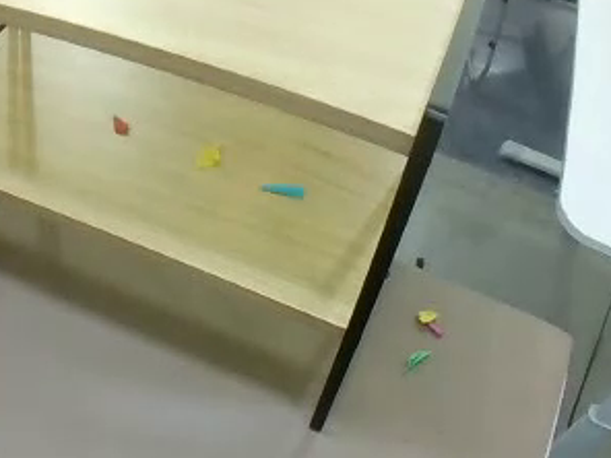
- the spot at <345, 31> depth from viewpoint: 16.3 inches
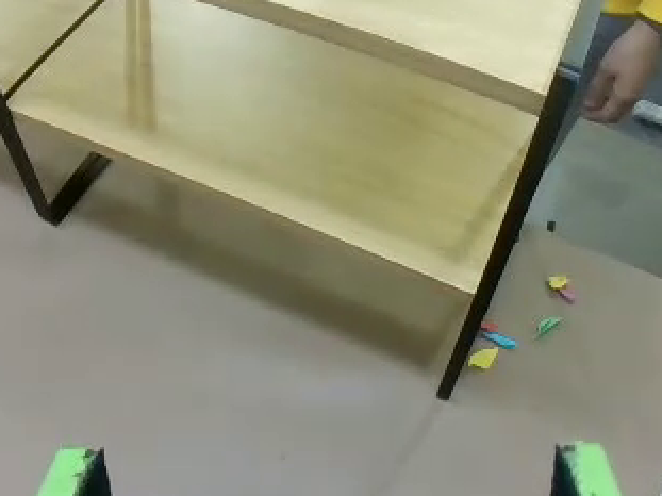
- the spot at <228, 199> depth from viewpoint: 21.4 inches
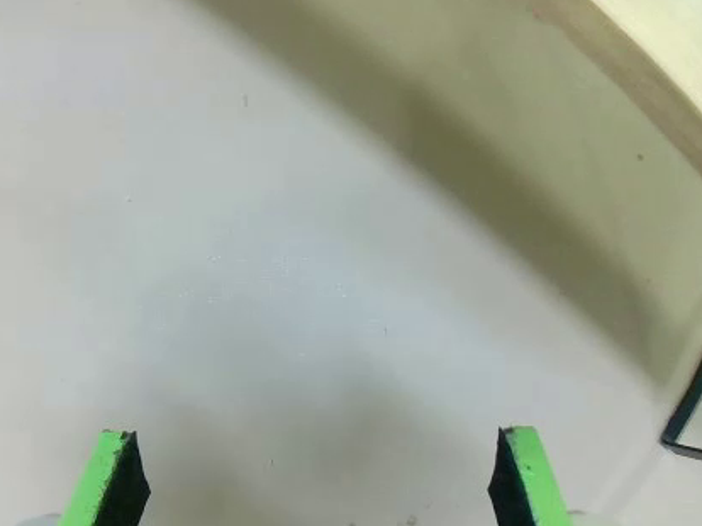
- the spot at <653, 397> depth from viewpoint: 10.4 inches
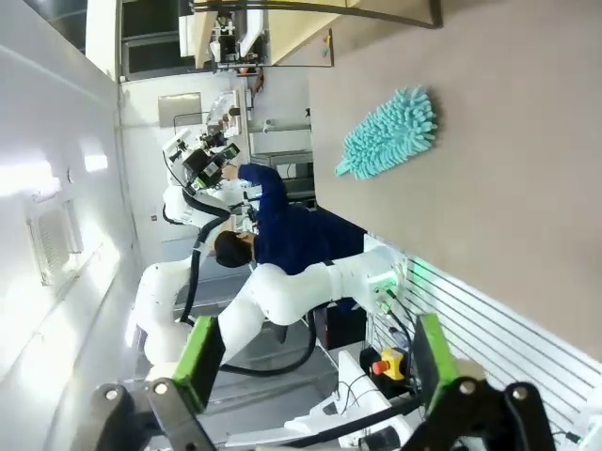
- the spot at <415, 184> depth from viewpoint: 21.5 inches
